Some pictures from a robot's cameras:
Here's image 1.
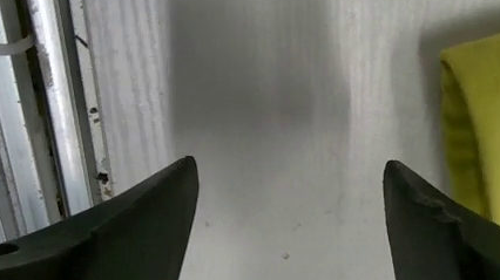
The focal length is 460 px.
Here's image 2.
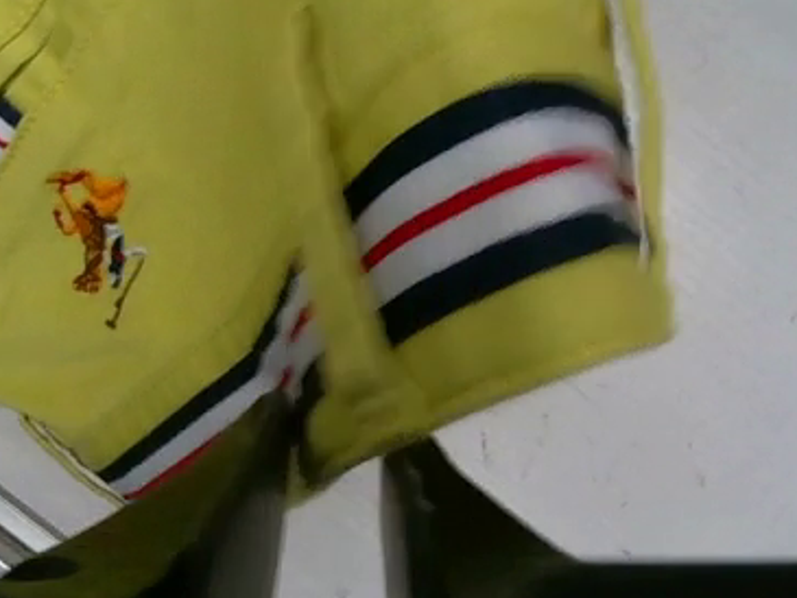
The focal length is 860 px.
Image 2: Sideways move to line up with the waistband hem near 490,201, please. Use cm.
2.9 centimeters to the right.
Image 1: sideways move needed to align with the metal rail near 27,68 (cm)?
9.6 centimeters to the left.
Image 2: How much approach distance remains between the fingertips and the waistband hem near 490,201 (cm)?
Approx. 3.7 centimeters.
